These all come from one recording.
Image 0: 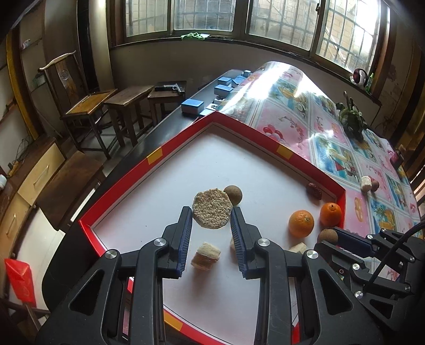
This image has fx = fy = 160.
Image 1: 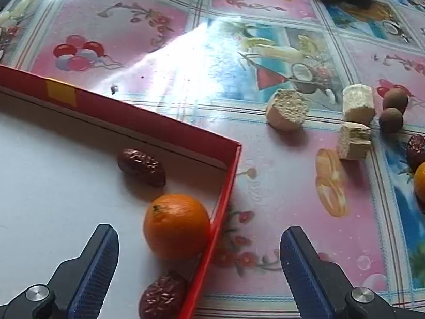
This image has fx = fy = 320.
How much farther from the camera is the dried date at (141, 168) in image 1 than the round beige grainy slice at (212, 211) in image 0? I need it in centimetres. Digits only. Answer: 6.6
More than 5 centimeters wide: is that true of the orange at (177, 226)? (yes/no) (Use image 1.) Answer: no
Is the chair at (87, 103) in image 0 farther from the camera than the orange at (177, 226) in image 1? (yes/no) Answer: yes
